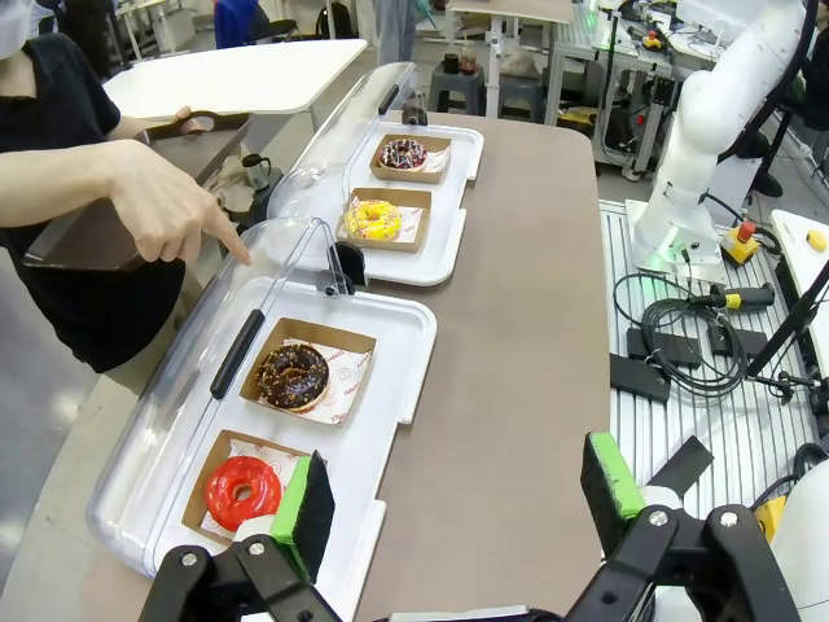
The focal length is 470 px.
the donut box at pixel (346, 350) compared to the red-glazed donut at pixel (240, 473), nearer: red-glazed donut
viewer distance to the chocolate donut at pixel (292, 381) (mm): 567
the donut box at pixel (346, 350) width (mm): 146
